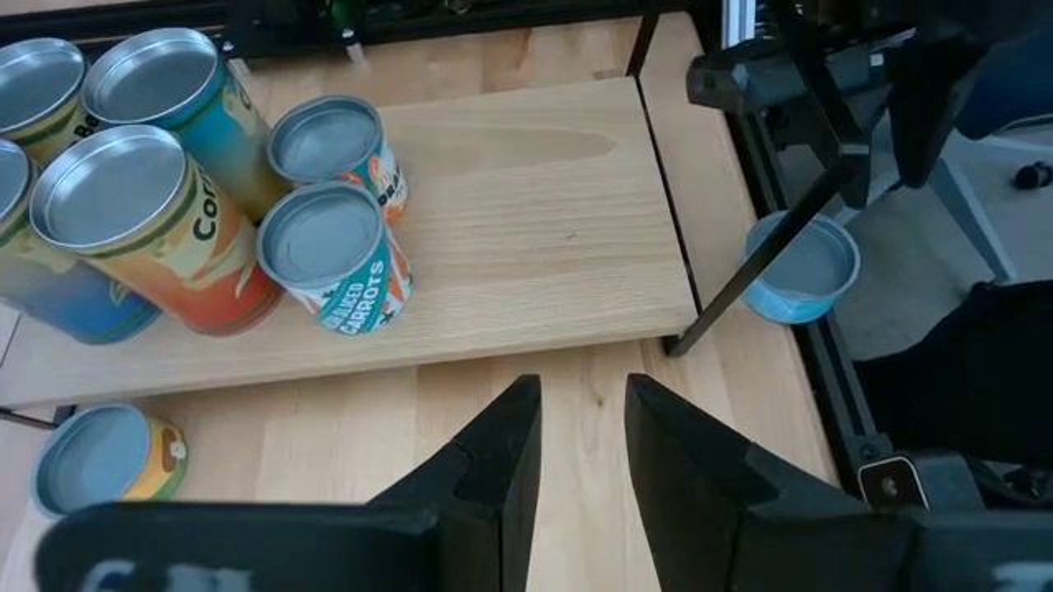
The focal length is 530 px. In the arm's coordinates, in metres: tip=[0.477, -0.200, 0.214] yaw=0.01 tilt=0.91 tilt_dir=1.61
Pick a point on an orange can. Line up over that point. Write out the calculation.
Orange can: pixel (129, 206)
Going straight down, the gripper lands at: (564, 545)
Error right in the picture ≈ -0.190 m
Error up in the picture ≈ 0.116 m
Picture right, in the arm's axes = (cos(yaw), sin(yaw)) = (cos(0.01), sin(0.01)) = (1.000, 0.010)
Picture up, in the arm's axes = (-sin(yaw), cos(yaw)) = (-0.010, 1.000)
Move = error right × picture right + error up × picture up = -0.190 × (1.000, 0.010) + 0.116 × (-0.010, 1.000) = (-0.191, 0.114) m
Goal = tip + move = (0.477, -0.200) + (-0.191, 0.114) = (0.286, -0.086) m
Length of the move = √((-0.191)² + 0.114²) = 0.222 m
Lined up already (within 0.02 m)? 0.222 ≥ 0.02, so no
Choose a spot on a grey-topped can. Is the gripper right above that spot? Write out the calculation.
Grey-topped can: pixel (331, 255)
Going straight down, the gripper lands at: (564, 545)
Error right in the picture ≈ -0.115 m
Error up in the picture ≈ 0.119 m
Picture right, in the arm's axes = (cos(yaw), sin(yaw)) = (cos(0.01), sin(0.01)) = (1.000, 0.010)
Picture up, in the arm's axes = (-sin(yaw), cos(yaw)) = (-0.010, 1.000)
Move = error right × picture right + error up × picture up = -0.115 × (1.000, 0.010) + 0.119 × (-0.010, 1.000) = (-0.116, 0.118) m
Goal = tip + move = (0.477, -0.200) + (-0.116, 0.118) = (0.361, -0.082) m
Length of the move = √((-0.116)² + 0.118²) = 0.165 m
Lined up (within 0.02 m)? 0.165 ≥ 0.02, so no
